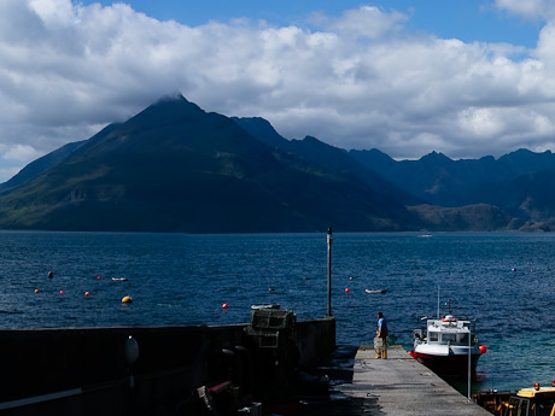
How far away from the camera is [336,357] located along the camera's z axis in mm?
39306

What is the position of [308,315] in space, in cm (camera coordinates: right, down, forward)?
(216, 664, 6995)

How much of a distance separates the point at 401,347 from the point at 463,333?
5.59 m

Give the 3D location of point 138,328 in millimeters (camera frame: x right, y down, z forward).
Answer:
(-2182, 2006, 19533)

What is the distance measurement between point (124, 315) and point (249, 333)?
1799 inches

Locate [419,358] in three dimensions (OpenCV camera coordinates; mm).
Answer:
(5062, 5345, 39159)

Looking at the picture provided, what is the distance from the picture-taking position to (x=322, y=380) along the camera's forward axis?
96.9 feet

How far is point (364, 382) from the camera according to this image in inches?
1223

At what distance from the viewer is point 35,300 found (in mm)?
85324

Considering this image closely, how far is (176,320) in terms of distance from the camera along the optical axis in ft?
223

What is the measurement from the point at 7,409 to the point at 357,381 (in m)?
18.1

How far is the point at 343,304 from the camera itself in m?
77.9

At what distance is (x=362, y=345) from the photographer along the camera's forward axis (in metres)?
47.8

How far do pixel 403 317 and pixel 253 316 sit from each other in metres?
38.9

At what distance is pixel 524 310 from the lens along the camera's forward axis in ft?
231

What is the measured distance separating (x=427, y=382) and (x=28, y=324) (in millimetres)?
40886

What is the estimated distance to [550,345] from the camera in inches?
1935
